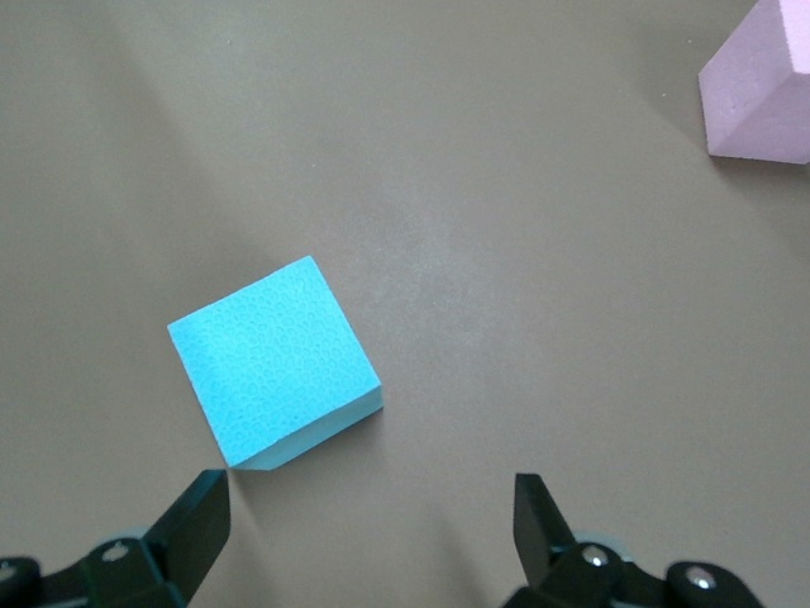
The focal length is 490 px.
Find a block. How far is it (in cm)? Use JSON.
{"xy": [282, 376], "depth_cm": 17.7}
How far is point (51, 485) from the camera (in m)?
0.218
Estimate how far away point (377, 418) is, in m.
0.234
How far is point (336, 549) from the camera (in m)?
0.216
